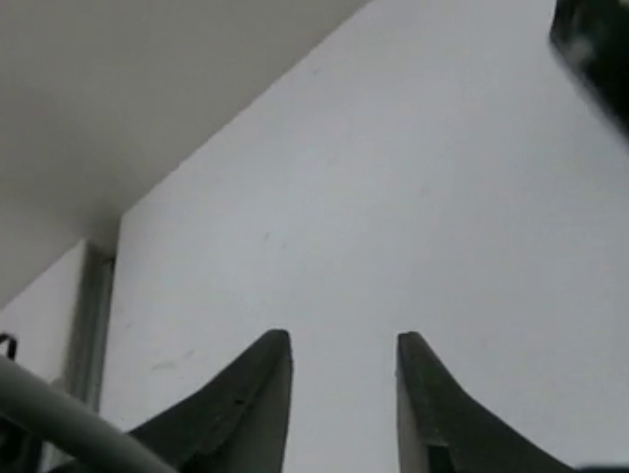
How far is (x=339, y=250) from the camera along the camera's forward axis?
0.416m

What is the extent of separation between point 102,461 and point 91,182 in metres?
0.649

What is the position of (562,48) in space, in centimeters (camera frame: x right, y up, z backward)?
(10.7, 8.2, -30.2)

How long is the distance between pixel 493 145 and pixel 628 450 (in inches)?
7.52

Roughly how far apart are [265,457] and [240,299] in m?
0.353

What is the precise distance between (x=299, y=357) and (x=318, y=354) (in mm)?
14

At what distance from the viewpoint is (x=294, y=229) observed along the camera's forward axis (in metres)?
0.467

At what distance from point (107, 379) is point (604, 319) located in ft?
1.213

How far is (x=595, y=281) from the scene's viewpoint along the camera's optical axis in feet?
0.912

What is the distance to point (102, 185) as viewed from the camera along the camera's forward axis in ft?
2.271

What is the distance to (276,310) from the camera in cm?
42.4

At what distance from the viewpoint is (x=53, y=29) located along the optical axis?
0.610m

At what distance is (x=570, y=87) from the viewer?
0.363m

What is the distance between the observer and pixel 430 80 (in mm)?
464

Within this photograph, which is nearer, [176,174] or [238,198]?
[238,198]

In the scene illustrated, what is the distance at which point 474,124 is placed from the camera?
0.402 metres

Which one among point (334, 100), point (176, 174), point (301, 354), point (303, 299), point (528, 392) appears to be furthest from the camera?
point (176, 174)

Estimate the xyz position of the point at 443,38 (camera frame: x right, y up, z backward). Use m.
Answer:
(0.088, 0.135, -0.485)

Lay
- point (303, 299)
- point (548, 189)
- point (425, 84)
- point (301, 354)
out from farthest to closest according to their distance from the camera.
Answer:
point (425, 84)
point (303, 299)
point (301, 354)
point (548, 189)

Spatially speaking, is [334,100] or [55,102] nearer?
[334,100]

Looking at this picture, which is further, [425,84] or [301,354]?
[425,84]

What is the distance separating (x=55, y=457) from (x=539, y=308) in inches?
14.14

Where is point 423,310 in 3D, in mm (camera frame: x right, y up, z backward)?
(52, -36, -338)
